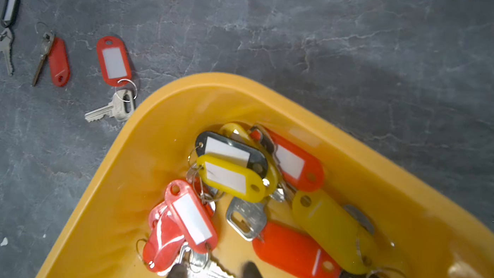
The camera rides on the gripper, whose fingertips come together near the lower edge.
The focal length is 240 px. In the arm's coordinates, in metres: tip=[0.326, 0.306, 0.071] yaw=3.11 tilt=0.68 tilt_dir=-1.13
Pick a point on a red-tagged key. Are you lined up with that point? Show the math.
Red-tagged key: pixel (285, 248)
Where the gripper would land if lowered straight down: (245, 233)
Offset right in the picture: about 0.022 m
Offset up in the picture: about -0.005 m
Picture right, in the arm's axes = (cos(yaw), sin(yaw)) = (cos(3.11), sin(3.11)) = (-1.000, 0.032)
Picture up, in the arm's axes = (-sin(yaw), cos(yaw)) = (-0.032, -1.000)
Move = offset right * picture right + offset up * picture up = 0.022 * (-1.000, 0.032) + (-0.005) * (-0.032, -1.000) = (-0.022, 0.006) m
Goal = tip + move = (0.326, 0.306) + (-0.022, 0.006) = (0.304, 0.312) m
Length of the move = sqrt((-0.022)^2 + 0.006^2) = 0.023 m
Lined up (within 0.02 m)? 0.023 >= 0.02, so no
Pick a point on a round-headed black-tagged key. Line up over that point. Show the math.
Round-headed black-tagged key: pixel (212, 144)
Where the gripper would land if lowered straight down: (245, 233)
Offset right in the picture: about -0.019 m
Offset up in the picture: about 0.051 m
Picture right, in the arm's axes = (cos(yaw), sin(yaw)) = (cos(3.11), sin(3.11)) = (-1.000, 0.032)
Picture up, in the arm's axes = (-sin(yaw), cos(yaw)) = (-0.032, -1.000)
Move = offset right * picture right + offset up * picture up = -0.019 * (-1.000, 0.032) + 0.051 * (-0.032, -1.000) = (0.017, -0.052) m
Goal = tip + move = (0.326, 0.306) + (0.017, -0.052) = (0.343, 0.254) m
Length of the move = sqrt(0.017^2 + (-0.052)^2) = 0.055 m
Lined up to begin with (within 0.02 m)? 0.055 >= 0.02, so no
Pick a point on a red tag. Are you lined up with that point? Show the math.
Red tag: pixel (113, 59)
Where the gripper would land if lowered straight down: (245, 233)
Offset right in the picture: about -0.110 m
Offset up in the picture: about 0.121 m
Picture right, in the arm's axes = (cos(yaw), sin(yaw)) = (cos(3.11), sin(3.11)) = (-1.000, 0.032)
Picture up, in the arm's axes = (-sin(yaw), cos(yaw)) = (-0.032, -1.000)
Move = offset right * picture right + offset up * picture up = -0.110 * (-1.000, 0.032) + 0.121 * (-0.032, -1.000) = (0.106, -0.125) m
Goal = tip + move = (0.326, 0.306) + (0.106, -0.125) = (0.432, 0.181) m
Length of the move = sqrt(0.106^2 + (-0.125)^2) = 0.164 m
Lined up (within 0.02 m)? 0.164 >= 0.02, so no
